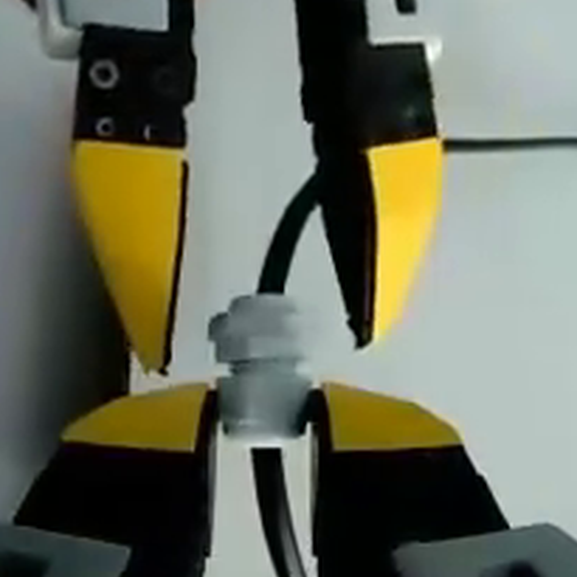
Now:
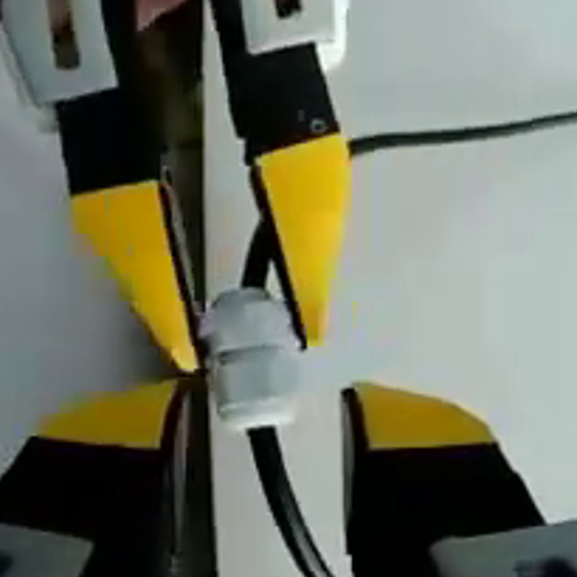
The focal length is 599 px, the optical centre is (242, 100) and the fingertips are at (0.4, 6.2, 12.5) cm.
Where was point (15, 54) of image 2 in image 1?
out of view
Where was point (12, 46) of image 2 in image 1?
out of view
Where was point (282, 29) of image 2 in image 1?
[399, 25]
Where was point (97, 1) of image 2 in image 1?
out of view
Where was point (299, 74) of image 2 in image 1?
[408, 73]
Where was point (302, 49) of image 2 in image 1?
[412, 48]
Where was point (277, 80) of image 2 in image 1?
[387, 74]
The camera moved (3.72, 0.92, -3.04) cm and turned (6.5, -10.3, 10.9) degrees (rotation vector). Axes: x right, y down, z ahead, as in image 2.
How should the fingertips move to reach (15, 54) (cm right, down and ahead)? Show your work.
In image 1: out of view, so can't triangulate
Depth by eye ~ 13.8 cm
Right of the camera ~ -5.5 cm
Down from the camera ~ -1.1 cm
Offset = (right, down, depth) - fingertips = (-5.5, -1.1, 13.8) - (0.4, 6.2, 12.5) = (-5.9, -7.3, 1.3) cm
Would the fingertips close on that exact spot? no
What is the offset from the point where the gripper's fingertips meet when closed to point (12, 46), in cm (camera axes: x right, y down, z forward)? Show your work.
In image 1: out of view, so can't triangulate
Depth by eye ~ 13.8 cm
Right of the camera ~ -5.6 cm
Down from the camera ~ -1.3 cm
Offset = (right, down, depth) - fingertips = (-5.6, -1.3, 13.8) - (0.4, 6.2, 12.5) = (-6.0, -7.5, 1.3) cm
Would the fingertips close on that exact spot? no
